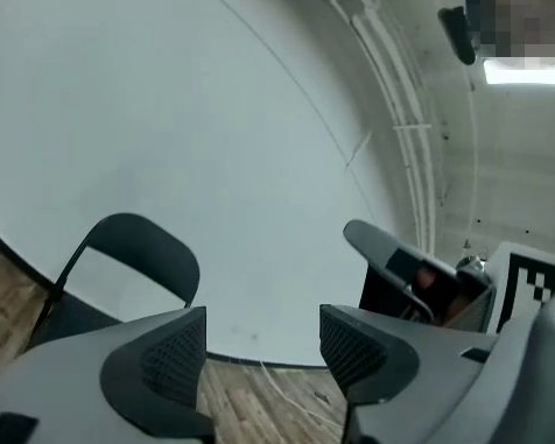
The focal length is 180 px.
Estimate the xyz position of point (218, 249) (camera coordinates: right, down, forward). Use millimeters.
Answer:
(-365, 175, 1046)

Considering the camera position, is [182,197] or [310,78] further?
[310,78]

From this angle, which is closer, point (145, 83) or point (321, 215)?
point (145, 83)

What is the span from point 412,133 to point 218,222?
198.9 centimetres

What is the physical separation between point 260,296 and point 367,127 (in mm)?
2022

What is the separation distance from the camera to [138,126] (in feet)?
2.196

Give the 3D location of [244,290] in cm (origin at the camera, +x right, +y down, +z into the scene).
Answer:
(-23.7, 50.0, 120.7)

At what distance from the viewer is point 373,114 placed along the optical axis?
1755mm

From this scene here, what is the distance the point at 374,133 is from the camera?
1.807m

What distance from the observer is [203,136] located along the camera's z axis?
86.9 centimetres

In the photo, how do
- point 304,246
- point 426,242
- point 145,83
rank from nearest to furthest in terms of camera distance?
point 145,83 → point 304,246 → point 426,242

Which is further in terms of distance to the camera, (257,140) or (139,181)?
(257,140)

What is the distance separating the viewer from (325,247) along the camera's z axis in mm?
1620

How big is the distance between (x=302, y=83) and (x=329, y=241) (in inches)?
54.22

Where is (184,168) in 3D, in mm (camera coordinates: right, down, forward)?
(-493, -291, 849)

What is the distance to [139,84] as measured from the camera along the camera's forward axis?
0.613 m

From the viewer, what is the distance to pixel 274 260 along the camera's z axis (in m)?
1.309

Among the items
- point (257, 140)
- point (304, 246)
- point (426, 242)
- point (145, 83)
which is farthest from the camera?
point (426, 242)

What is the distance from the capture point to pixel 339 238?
1721mm

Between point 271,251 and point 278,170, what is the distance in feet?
1.890

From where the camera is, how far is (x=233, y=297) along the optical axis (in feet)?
3.831

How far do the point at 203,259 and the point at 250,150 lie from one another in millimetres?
730

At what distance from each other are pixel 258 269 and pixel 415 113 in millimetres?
1999
